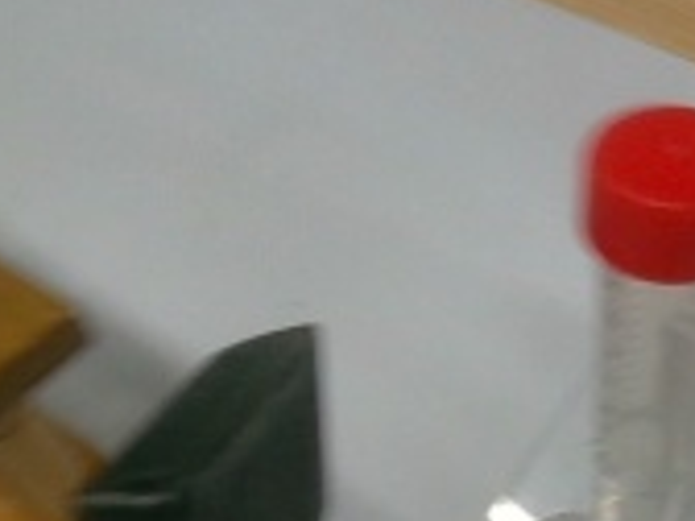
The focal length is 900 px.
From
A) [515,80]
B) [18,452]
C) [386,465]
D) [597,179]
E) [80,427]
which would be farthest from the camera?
[515,80]

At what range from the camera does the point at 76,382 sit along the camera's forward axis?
0.27m

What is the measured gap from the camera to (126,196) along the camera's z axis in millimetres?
324

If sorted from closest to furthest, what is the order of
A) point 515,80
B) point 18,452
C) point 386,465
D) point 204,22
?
point 18,452, point 386,465, point 515,80, point 204,22

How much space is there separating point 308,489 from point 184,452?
0.02 m

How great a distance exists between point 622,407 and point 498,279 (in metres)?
0.15

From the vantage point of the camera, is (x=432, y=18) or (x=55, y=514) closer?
(x=55, y=514)

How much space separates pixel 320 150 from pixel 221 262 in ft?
0.20

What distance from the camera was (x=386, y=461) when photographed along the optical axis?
0.741 ft

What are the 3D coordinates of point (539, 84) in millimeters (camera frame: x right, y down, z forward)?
(72, -66, 334)

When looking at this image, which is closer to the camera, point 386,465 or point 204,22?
point 386,465

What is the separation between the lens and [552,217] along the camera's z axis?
11.06 inches

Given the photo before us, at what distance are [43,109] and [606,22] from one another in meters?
0.23

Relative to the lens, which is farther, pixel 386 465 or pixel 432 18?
pixel 432 18

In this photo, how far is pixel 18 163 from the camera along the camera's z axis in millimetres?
348

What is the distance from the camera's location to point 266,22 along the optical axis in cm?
39.7

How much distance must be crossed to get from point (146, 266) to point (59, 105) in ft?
0.35

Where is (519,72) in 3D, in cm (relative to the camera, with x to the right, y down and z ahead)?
(6.6, -7.1, 34.2)

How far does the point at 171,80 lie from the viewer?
374mm

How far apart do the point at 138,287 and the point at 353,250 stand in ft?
0.21

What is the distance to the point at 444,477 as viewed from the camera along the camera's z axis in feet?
0.72

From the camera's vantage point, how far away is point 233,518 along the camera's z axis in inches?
2.81

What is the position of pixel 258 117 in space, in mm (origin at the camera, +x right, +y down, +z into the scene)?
(-30, -51, 346)
